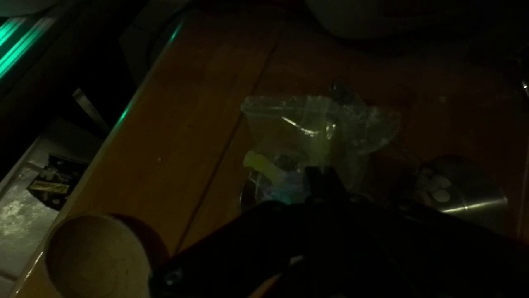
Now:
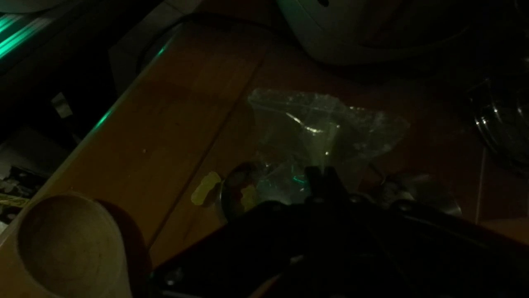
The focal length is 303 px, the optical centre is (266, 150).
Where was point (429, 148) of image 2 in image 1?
[468, 122]
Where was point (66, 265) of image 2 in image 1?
[95, 283]
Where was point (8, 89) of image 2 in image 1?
[25, 96]
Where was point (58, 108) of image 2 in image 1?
[78, 100]
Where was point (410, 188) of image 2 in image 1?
[447, 173]
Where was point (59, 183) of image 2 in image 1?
[80, 201]
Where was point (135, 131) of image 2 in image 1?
[148, 139]
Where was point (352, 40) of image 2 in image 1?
[376, 12]
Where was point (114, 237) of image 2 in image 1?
[138, 253]
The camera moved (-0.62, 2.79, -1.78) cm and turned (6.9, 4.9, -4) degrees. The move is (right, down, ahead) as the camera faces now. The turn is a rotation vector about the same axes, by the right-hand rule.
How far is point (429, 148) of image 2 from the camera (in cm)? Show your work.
Match in image 1: (468, 122)
Lens distortion: small
Without the rotation = (468, 122) rotated by (-6.9, -4.9, 4) degrees = (432, 172)
Disparity in y = 172 − 148 = 24 px
Pixels from centre = 172 − 150 = 22 px
Depth = (focal length × move down − pixels from centre × move ahead) / disparity = (303 × 2.79 − 22 × (-1.78)) / 24 = (845.37 − (-39.16)) / 24 = 884.53 / 24 = 36.9 cm
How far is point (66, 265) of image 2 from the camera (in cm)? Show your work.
Match in image 1: (95, 283)
Lens distortion: small
Without the rotation = (95, 283) rotated by (-6.9, -4.9, 4) degrees = (35, 324)
Disparity in y = 324 − 265 = 59 px
Pixels from centre = 324 − 150 = 174 px
Depth = (focal length × move down − pixels from centre × move ahead) / disparity = (303 × 2.79 − 174 × (-1.78)) / 59 = (845.37 − (-309.72)) / 59 = 1155.09 / 59 = 19.6 cm
